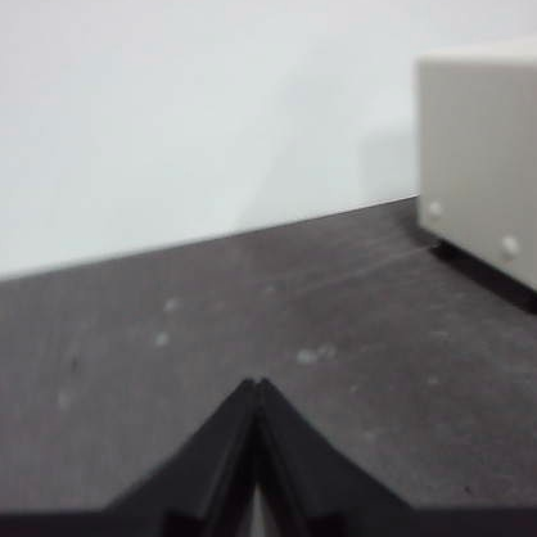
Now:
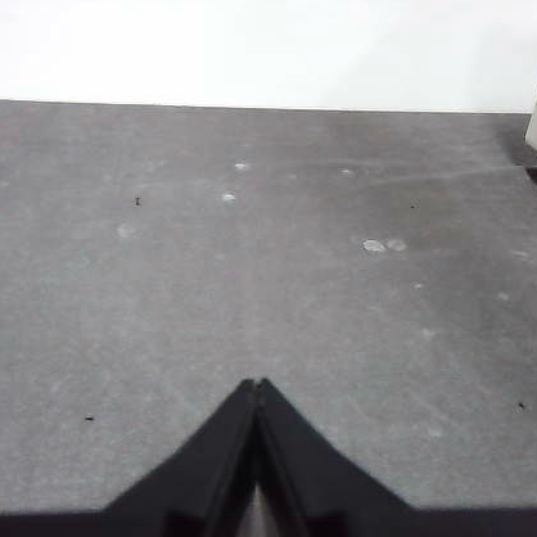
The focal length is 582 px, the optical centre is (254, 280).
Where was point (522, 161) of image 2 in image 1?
[424, 242]
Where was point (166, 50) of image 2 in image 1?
[81, 212]
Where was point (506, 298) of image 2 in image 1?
[435, 382]
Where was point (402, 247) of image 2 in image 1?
[333, 352]
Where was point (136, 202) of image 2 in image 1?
[73, 365]
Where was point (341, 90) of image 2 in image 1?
[251, 212]
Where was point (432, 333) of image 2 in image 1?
[374, 434]
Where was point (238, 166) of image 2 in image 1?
[168, 306]
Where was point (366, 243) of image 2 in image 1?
[299, 356]
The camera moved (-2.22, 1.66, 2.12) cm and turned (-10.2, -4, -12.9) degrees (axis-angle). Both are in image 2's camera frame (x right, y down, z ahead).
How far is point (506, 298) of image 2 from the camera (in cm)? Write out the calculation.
Match in image 1: (435, 382)
Lens distortion: small
With the camera's turn undone = (435, 382) rotated by (10.2, 4, 12.9) degrees = (460, 322)
Disparity in x = 460 - 506 = -46 px
Pixels from centre = 460 - 254 = 206 px
Depth = (focal length * move right - pixels from centre * move ahead) / disparity = (582 * (-2.22) - 206 * 2.12) / (-46) = (-1292.04 - 436.72) / (-46) = -1728.76 / (-46) = 37.6 cm
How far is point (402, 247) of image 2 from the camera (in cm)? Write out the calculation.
Match in image 1: (333, 352)
Lens distortion: small
With the camera's turn undone = (333, 352) rotated by (10.2, 4, 12.9) degrees = (367, 269)
Disparity in x = 367 - 402 = -35 px
Pixels from centre = 367 - 254 = 113 px
Depth = (focal length * move right - pixels from centre * move ahead) / disparity = (582 * (-2.22) - 113 * 2.12) / (-35) = (-1292.04 - 239.56) / (-35) = -1531.6 / (-35) = 43.8 cm
